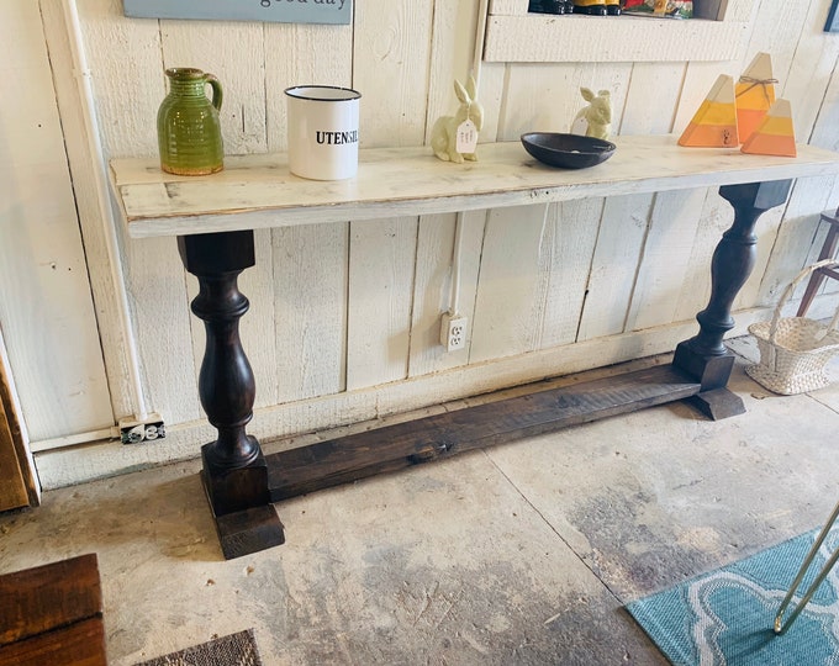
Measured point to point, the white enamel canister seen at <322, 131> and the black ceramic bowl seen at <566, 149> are 0.7m apart.
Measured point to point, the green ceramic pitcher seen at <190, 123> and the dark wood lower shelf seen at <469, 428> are 1.1m apart.
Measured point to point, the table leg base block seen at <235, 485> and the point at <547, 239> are 1.1m apart.
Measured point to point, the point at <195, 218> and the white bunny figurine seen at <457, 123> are 0.7m apart.
